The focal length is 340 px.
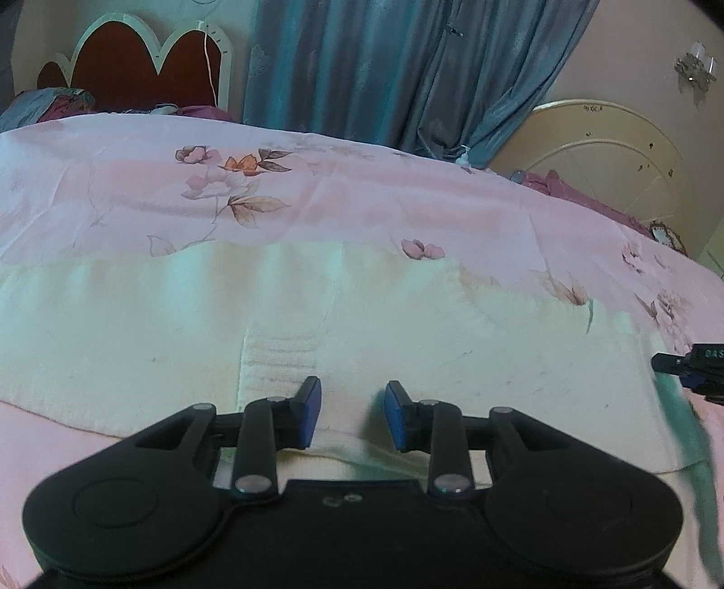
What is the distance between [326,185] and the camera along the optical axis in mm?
311

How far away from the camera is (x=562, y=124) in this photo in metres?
1.23

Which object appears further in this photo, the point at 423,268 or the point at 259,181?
the point at 259,181

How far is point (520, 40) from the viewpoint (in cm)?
98.2

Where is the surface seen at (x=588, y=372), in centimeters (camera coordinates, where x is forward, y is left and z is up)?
(21.0, -17.9, -5.0)

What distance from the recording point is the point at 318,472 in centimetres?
13.5

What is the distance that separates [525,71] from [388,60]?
24.28 inches

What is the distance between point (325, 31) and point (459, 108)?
2.233ft

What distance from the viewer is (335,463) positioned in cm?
14.0

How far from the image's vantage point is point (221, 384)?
155 mm

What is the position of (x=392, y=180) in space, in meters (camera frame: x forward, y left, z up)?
(0.352, -0.042, 0.141)

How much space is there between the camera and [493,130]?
1279 millimetres

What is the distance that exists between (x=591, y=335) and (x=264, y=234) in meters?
0.29

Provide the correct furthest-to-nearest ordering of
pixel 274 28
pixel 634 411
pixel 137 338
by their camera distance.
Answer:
1. pixel 274 28
2. pixel 634 411
3. pixel 137 338

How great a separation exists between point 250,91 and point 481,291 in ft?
4.84

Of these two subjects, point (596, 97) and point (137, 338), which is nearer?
point (137, 338)

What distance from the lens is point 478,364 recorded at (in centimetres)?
19.9

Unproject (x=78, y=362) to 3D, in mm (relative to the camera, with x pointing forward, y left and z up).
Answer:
(139, 154, -30)

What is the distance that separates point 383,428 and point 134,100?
1887 mm

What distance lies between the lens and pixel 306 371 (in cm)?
17.2

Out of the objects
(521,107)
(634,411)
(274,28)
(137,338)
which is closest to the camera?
(137,338)

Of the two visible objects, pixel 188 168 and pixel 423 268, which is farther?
pixel 188 168

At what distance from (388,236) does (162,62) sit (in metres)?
1.66
